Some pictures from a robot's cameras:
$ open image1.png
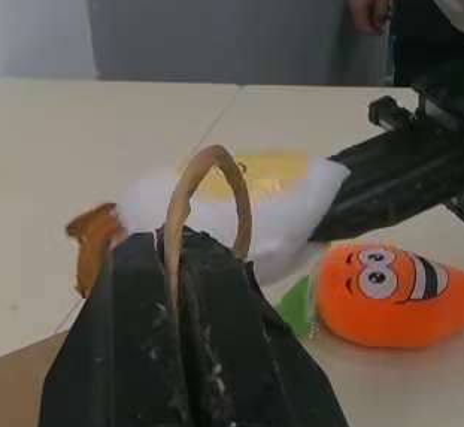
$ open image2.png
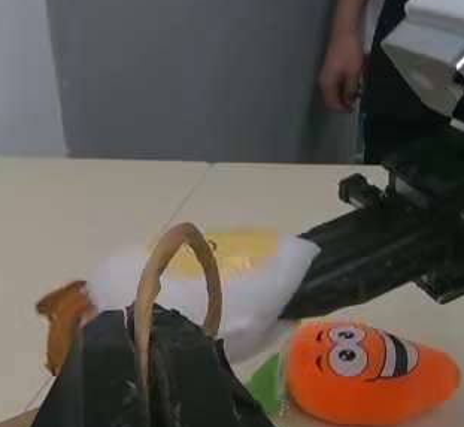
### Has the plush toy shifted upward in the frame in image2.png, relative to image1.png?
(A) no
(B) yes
A

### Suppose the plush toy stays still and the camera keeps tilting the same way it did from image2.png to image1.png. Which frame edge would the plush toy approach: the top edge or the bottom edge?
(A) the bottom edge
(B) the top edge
B

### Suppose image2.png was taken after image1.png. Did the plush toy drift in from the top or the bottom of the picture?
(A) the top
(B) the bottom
A

